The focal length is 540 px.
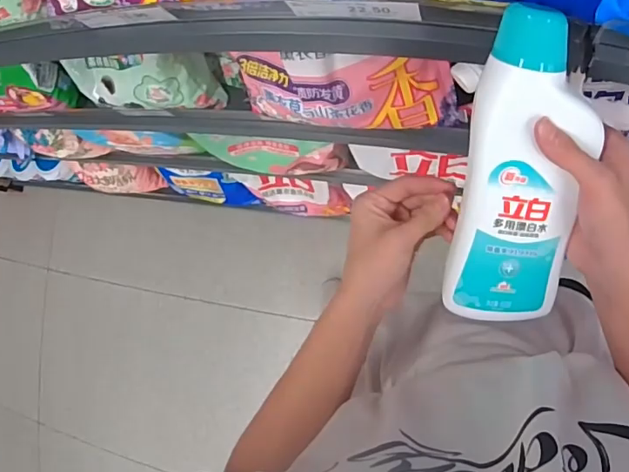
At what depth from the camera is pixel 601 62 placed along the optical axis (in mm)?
351

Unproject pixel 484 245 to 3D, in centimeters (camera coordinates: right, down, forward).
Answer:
(12.3, 0.6, 37.5)

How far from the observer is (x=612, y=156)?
325 millimetres

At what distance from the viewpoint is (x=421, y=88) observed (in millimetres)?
580

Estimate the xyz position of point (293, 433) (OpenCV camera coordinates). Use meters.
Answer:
(-0.020, 0.171, 0.445)

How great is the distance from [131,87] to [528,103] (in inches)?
23.29

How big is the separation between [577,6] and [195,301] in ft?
5.342

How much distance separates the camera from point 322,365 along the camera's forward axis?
17.67 inches

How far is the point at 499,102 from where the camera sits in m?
0.325

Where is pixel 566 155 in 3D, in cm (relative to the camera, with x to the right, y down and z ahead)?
(16.0, -5.3, 31.3)

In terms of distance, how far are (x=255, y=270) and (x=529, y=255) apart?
4.356 ft

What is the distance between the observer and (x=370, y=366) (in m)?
0.569

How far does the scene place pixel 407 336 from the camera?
0.576m

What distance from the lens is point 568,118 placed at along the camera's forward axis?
314mm

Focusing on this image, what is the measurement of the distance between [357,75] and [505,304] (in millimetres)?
291

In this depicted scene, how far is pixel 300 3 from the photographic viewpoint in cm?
38.1
